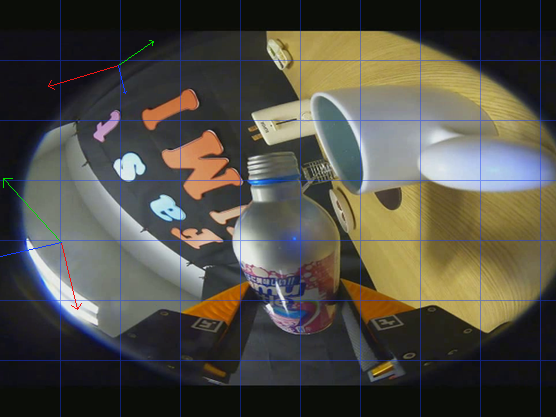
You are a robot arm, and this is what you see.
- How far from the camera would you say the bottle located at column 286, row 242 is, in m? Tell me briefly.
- 0.093 m or so.
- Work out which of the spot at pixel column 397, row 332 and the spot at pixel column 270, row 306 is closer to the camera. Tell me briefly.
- That would be the spot at pixel column 397, row 332.
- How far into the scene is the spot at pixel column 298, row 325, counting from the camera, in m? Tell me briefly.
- Roughly 0.115 m from the viewpoint.
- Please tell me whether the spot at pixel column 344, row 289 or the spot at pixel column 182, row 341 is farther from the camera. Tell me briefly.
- The spot at pixel column 344, row 289 is the farther one.
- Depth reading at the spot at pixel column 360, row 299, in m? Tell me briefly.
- 0.099 m or so.
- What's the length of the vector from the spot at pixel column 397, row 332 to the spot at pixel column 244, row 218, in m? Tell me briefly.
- Somewhere around 0.104 m.
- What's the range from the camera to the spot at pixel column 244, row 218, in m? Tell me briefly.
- Approximately 0.106 m.
